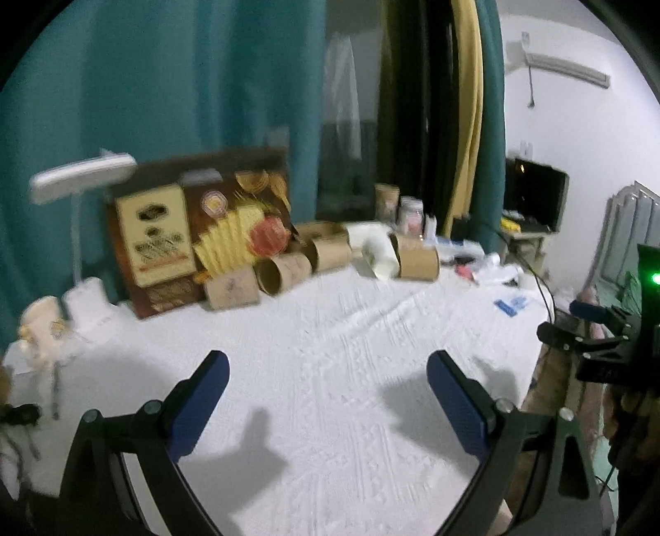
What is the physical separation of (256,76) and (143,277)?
0.47 meters

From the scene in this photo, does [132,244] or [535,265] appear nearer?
[132,244]

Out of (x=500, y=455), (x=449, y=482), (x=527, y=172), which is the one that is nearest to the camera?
(x=500, y=455)

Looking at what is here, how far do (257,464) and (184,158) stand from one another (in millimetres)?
426

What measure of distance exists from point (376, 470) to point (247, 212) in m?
0.43

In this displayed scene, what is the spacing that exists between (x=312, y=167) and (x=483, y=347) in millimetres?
517

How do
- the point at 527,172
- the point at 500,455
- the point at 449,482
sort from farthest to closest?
the point at 527,172
the point at 449,482
the point at 500,455

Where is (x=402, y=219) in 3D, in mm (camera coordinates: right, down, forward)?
(222, -179, 716)

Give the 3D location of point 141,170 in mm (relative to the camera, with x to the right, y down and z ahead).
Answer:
(-286, -169, 284)

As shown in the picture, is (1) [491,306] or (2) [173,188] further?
(1) [491,306]

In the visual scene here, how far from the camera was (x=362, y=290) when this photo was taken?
0.49m

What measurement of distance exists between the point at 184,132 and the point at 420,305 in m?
0.57

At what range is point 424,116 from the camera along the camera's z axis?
38.20 inches

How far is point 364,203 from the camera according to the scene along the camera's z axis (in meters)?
1.43

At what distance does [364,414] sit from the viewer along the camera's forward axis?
256 millimetres

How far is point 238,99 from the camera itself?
0.42m

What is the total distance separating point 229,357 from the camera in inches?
12.77

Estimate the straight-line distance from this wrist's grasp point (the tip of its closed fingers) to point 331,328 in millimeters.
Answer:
262

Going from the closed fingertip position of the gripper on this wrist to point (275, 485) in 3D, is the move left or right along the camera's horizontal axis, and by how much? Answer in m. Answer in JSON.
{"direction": "left", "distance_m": 0.049}

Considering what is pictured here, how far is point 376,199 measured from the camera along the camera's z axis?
0.73 metres

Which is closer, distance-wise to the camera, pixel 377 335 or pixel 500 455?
pixel 500 455

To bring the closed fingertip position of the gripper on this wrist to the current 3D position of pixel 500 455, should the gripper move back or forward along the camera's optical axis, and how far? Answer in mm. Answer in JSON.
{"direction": "back", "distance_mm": 85}

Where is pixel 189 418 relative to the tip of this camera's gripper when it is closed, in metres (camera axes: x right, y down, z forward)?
(-0.049, 0.014, -0.060)

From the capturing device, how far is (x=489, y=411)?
0.06 m

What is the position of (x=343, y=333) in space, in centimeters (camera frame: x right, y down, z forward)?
(2.5, 8.1, 37.9)

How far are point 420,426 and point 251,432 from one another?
0.18 m

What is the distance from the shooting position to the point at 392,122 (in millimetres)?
1119
